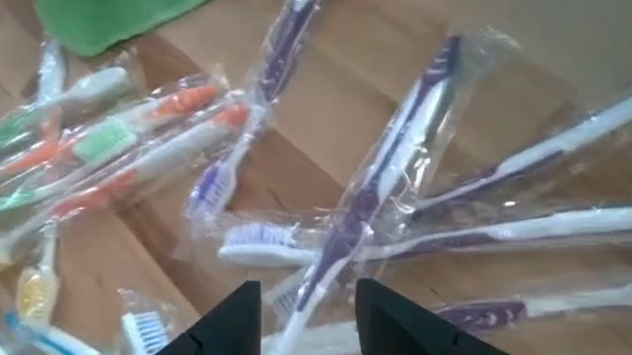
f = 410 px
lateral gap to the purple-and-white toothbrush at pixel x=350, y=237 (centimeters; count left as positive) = -1.9
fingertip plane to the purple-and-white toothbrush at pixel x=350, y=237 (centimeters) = 5.5
